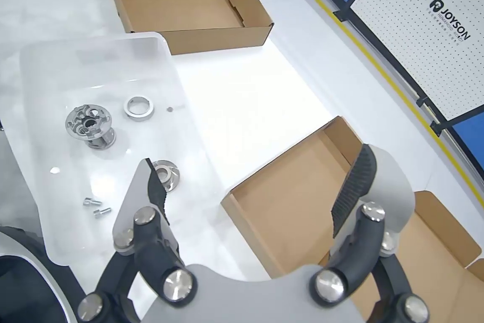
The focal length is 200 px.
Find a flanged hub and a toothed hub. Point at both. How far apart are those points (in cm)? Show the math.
Flanged hub: at (167, 172), depth: about 33.0 cm
Toothed hub: at (90, 124), depth: about 28.0 cm
Offset in the image plane: about 11.7 cm
Depth offset = 33.0 - 28.0 = 5.0 cm
Distance = sqrt(offset in the image plane^2 + depth offset^2) = sqrt(11.7^2 + 5.0^2) = 12.7 cm
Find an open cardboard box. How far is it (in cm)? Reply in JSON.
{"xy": [184, 8], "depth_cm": 49.1}
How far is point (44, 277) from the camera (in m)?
0.418
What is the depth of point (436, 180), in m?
1.357
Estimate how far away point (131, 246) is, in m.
0.076
